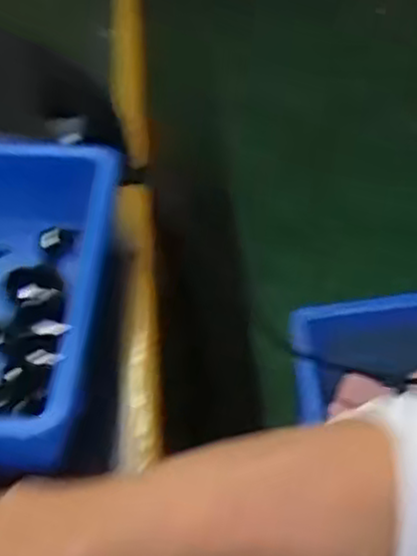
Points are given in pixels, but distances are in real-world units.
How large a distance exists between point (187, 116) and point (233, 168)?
0.147 meters

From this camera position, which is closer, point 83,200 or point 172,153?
point 83,200

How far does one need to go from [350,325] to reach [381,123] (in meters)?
1.020

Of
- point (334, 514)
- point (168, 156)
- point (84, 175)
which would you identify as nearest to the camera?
point (334, 514)

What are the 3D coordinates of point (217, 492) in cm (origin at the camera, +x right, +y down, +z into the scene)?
(0.4, 9.2, 31.1)

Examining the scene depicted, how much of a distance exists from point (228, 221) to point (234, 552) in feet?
4.883

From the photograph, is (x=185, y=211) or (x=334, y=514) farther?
(x=185, y=211)

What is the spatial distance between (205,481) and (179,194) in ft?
4.784

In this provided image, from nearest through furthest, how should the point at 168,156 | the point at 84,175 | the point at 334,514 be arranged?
the point at 334,514, the point at 84,175, the point at 168,156

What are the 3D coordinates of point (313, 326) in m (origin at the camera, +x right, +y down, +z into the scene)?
(0.132, 0.061, 0.919)

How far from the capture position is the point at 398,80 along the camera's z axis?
1746 millimetres

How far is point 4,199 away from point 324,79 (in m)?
1.350

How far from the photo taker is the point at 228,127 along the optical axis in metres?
1.734

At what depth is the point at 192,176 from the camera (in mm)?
1741

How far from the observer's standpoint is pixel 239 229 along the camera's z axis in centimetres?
178.2

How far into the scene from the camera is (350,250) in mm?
1704

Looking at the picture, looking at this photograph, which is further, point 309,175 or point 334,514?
point 309,175

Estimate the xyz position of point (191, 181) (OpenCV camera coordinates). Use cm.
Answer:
(-3.2, -20.6, 174.2)

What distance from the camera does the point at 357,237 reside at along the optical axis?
170.7cm

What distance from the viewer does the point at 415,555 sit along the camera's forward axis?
304 millimetres

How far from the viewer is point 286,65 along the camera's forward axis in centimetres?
175.3

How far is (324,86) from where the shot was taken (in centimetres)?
180.5

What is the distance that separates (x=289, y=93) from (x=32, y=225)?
51.97 inches
